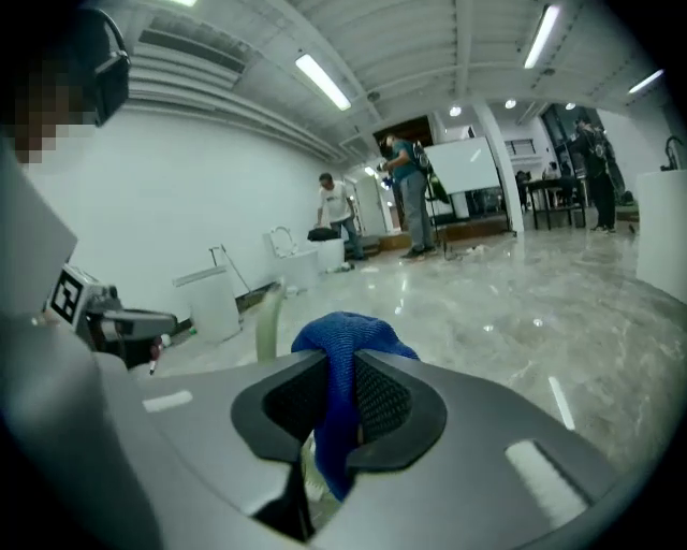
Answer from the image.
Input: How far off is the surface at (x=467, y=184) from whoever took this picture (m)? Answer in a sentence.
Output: The photo places the surface at (x=467, y=184) at a depth of 1.64 m.
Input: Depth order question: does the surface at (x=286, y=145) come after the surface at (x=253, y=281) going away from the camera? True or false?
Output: True.
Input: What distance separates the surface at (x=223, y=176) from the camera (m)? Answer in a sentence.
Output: The camera is separated from the surface at (x=223, y=176) by 1.51 m.
